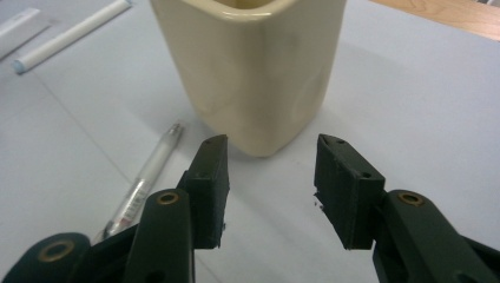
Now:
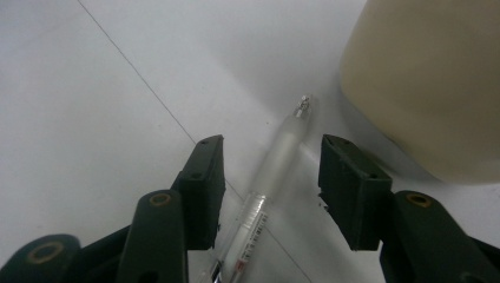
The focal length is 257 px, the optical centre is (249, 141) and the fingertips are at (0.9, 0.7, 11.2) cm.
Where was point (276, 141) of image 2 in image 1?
[156, 150]
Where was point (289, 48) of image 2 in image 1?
[172, 96]
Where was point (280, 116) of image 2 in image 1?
[160, 135]
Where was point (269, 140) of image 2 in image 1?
[153, 151]
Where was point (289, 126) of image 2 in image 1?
[164, 140]
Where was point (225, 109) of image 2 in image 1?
[131, 137]
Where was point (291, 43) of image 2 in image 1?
[175, 92]
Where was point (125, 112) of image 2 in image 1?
[69, 148]
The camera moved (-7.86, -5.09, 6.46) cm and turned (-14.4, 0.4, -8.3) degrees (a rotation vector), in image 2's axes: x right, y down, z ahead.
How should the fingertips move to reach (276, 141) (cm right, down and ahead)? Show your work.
In image 1: (156, 150)
Lens distortion: small
With the camera's turn undone = (156, 150) rotated by (14.4, -0.4, 8.3) degrees = (156, 70)
Parallax in x = 156 - 276 = -120 px
Pixels from centre = 156 - 249 = -93 px
Depth = (focal length × move right - pixels from centre × move ahead) / parallax = (257 × (-7.86) - (-93) × 6.46) / (-120) = (-2020.02 - (-600.78)) / (-120) = -1419.24 / (-120) = 11.8 cm
Right of the camera = (x - centre x) × depth / focal length = (276 - 249) × 11.8 / 257 = 1.2 cm
Down from the camera = (y - centre y) × depth / focal length = (141 - 141) × 11.8 / 257 = 0.0 cm
Offset = (right, down, depth) - fingertips = (1.2, 0.0, 11.8) - (0.9, 0.7, 11.2) = (0.3, -0.7, 0.6) cm
Between the fingers? maybe
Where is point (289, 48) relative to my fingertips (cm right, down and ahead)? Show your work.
In image 1: (172, 96)
Lens distortion: small
With the camera's turn undone = (172, 96) rotated by (14.4, -0.4, 8.3) degrees = (176, 13)
Parallax in x = 176 - 289 = -113 px
Pixels from centre = 176 - 249 = -73 px
Depth = (focal length × move right - pixels from centre × move ahead) / parallax = (257 × (-7.86) - (-73) × 6.46) / (-113) = (-2020.02 - (-471.58)) / (-113) = -1548.44 / (-113) = 13.7 cm
Right of the camera = (x - centre x) × depth / focal length = (289 - 249) × 13.7 / 257 = 2.1 cm
Down from the camera = (y - centre y) × depth / focal length = (48 - 141) × 13.7 / 257 = -5.0 cm
Offset = (right, down, depth) - fingertips = (2.1, -5.0, 13.7) - (0.9, 0.7, 11.2) = (1.2, -5.7, 2.5) cm
Between the fingers? no
